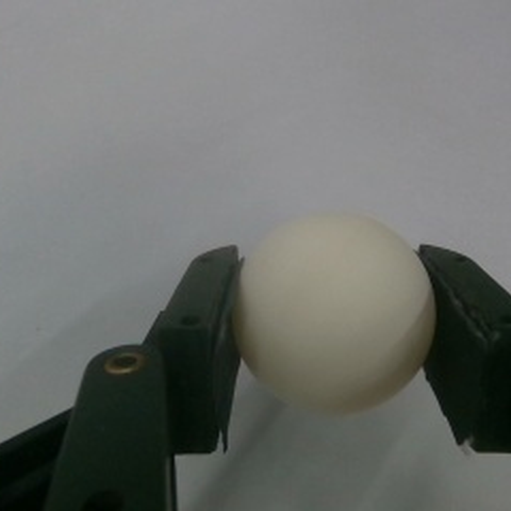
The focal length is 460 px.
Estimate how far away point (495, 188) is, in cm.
18.5
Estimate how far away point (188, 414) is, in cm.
7.0
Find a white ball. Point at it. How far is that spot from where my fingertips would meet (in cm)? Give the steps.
Where the fingertips would meet: pixel (322, 286), depth ~ 11.4 cm
White ball: pixel (335, 309), depth ~ 7.0 cm
Forward = object depth - fingertip depth = 7.0 - 11.4 = -4.4 cm
Right of the fingertips ~ -0.2 cm
Down from the fingertips ~ 0.1 cm
Distance = sqrt(forward**2 + right**2 + down**2) = sqrt((-4.4)**2 + (-0.2)**2 + 0.1**2) = 4.4 cm
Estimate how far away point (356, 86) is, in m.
0.208
